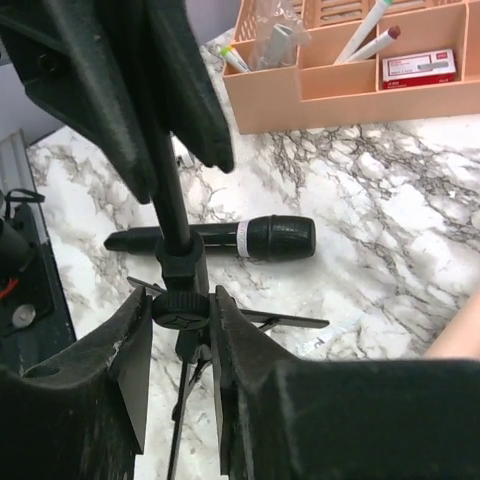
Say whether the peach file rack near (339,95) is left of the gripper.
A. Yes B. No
B
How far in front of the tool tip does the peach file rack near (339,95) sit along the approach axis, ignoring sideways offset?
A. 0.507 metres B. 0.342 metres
B
